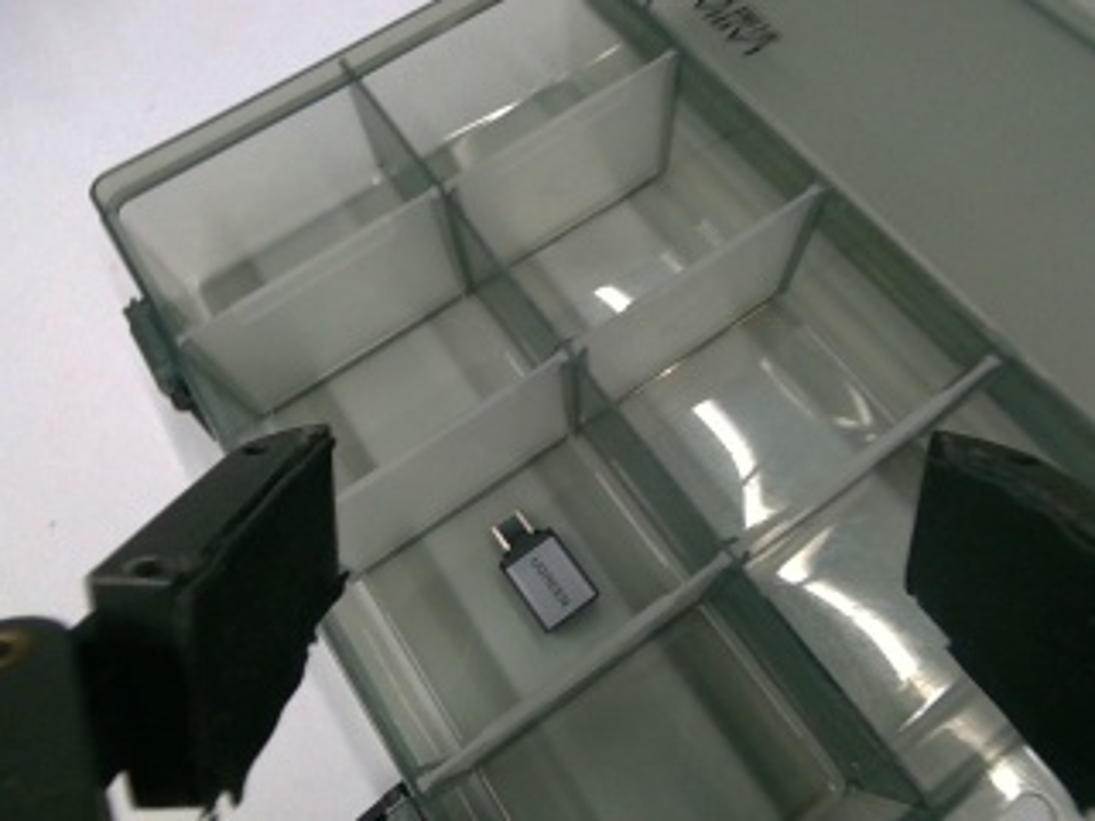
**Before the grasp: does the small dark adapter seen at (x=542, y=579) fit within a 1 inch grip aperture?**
Yes.

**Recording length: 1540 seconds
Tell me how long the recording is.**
1540 seconds

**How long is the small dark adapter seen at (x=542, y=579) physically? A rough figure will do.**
1 inch.

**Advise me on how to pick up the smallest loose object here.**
Grip the adapter gently by the sides of its body and lift it straight up, clear of the dividers.

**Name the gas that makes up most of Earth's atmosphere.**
Nitrogen

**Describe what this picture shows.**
Two dark gripper fingers frame an open, clear greenish compartment box on a white surface, with a small grey and black adapter in one of its compartments.

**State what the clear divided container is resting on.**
The container is resting on a white surface.

